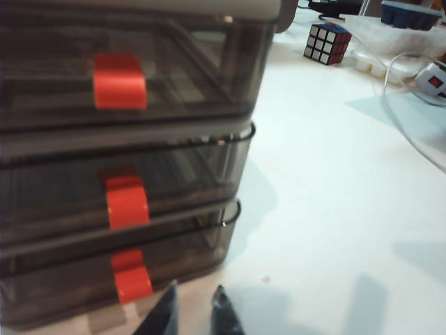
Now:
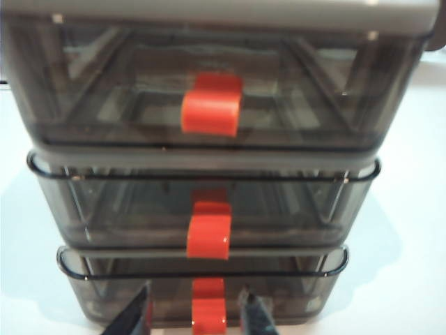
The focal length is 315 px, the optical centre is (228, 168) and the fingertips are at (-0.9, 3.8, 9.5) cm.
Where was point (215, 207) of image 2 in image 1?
[127, 181]
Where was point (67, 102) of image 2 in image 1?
out of view
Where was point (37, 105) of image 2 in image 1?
out of view
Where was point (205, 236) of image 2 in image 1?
[126, 208]
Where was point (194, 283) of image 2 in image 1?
[112, 258]
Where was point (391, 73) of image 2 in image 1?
[253, 52]
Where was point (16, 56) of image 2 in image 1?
out of view
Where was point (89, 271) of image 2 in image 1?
out of view
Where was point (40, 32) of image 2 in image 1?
out of view
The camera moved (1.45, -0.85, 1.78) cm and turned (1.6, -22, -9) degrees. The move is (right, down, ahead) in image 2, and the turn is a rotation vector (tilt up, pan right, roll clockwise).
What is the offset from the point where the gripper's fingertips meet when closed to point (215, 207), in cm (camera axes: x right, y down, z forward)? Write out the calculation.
Match in image 1: (127, 181)
Lens distortion: small
Corrected for the turn = (127, 181) rotated by (-1.6, 22, 9) degrees = (249, 183)
Parallax in x = 249 - 215 = 34 px
Pixels from centre = 249 - 228 = 21 px
Depth = (focal length * move right - pixels from centre * move ahead) / parallax = (315 * 1.45 - 21 * 1.78) / 34 = (456.75 - 37.38) / 34 = 419.37 / 34 = 12.3 cm
Right of the camera = (x - centre x) * depth / focal length = (215 - 228) * 12.3 / 315 = -0.5 cm
Down from the camera = (y - centre y) * depth / focal length = (207 - 168) * 12.3 / 315 = 1.5 cm
Offset = (right, down, depth) - fingertips = (-0.5, 1.5, 12.3) - (-0.9, 3.8, 9.5) = (0.4, -2.3, 2.8) cm
Between the fingers? no
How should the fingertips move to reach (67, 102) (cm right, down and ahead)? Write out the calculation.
Match in image 1: out of view, so can't triangulate
Depth by eye ~ 9.8 cm
Right of the camera = (x - centre x) * depth / focal length = (67 - 228) * 9.8 / 315 = -5.0 cm
Down from the camera = (y - centre y) * depth / focal length = (102 - 168) * 9.8 / 315 = -2.1 cm
Offset = (right, down, depth) - fingertips = (-5.0, -2.1, 9.8) - (-0.9, 3.8, 9.5) = (-4.1, -5.9, 0.3) cm
Between the fingers? no
